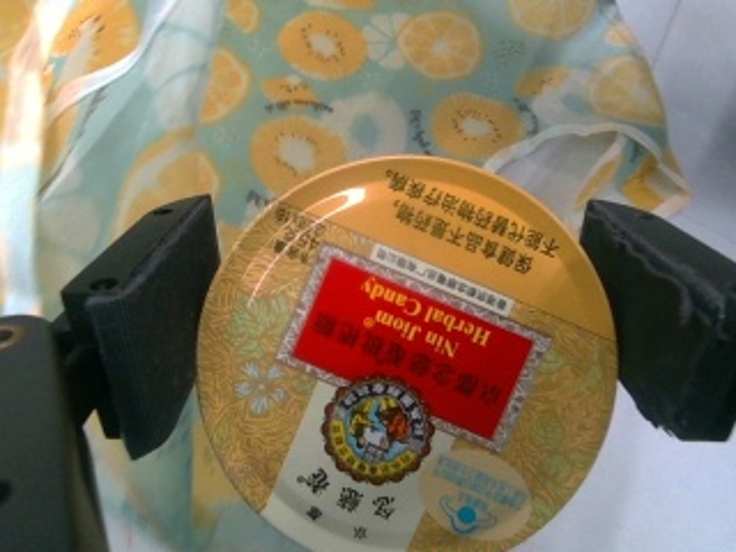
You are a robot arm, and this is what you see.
Input: How distant is the surface at column 470, row 435 from the surface at column 649, row 332 in cm? Roughly is fine. Answer in JSON.
Output: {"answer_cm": 3}
Input: Along the optical axis, what's the offset from the surface at column 470, row 435 to the surface at column 702, row 194 in cm? Roughly is fine. Answer in JSON.
Output: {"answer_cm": 19}
Input: How far into the scene is the round gold candy tin near column 405, row 355, counting from the camera in cm? Roughly is fine. Answer in JSON.
Output: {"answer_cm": 7}
